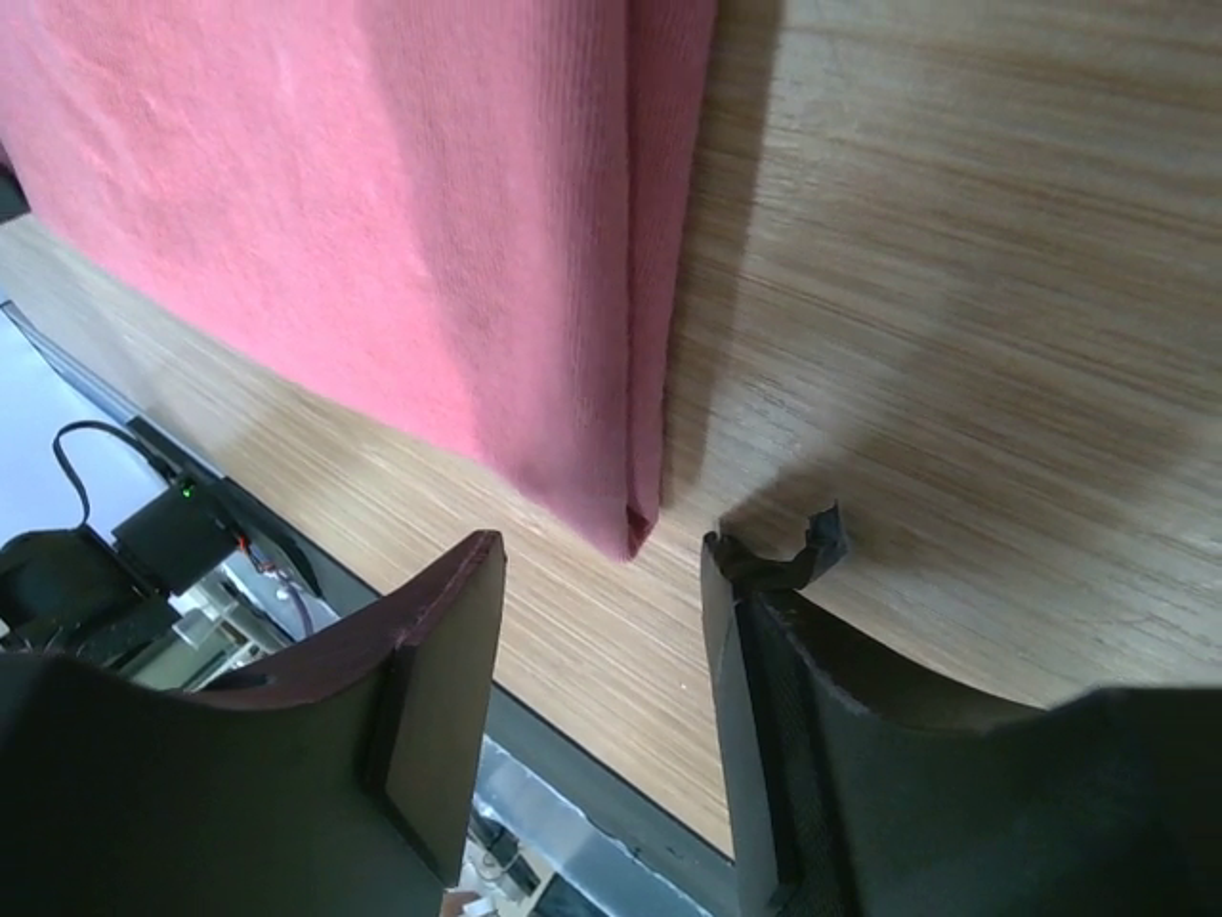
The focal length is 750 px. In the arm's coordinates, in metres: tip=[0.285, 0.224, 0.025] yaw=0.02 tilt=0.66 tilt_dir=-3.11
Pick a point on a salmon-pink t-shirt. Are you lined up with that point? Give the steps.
Salmon-pink t-shirt: pixel (621, 518)
Where the gripper would land if lowered straight down: (609, 537)
Gap right in the image: about 0.002 m
Gap up in the image: about 0.009 m
Image right, in the arm's axes = (cos(yaw), sin(yaw)) = (cos(0.02), sin(0.02)) = (1.000, 0.020)
Image up, in the arm's axes = (-sin(yaw), cos(yaw)) = (-0.020, 1.000)
Move = gap right * image right + gap up * image up = 0.002 * (1.000, 0.020) + 0.009 * (-0.020, 1.000) = (0.002, 0.009) m
New position = tip + move = (0.285, 0.224) + (0.002, 0.009) = (0.287, 0.233) m
Distance to move = sqrt(0.002^2 + 0.009^2) = 0.009 m
Lined up (within 0.02 m)? 0.009 < 0.02, so yes
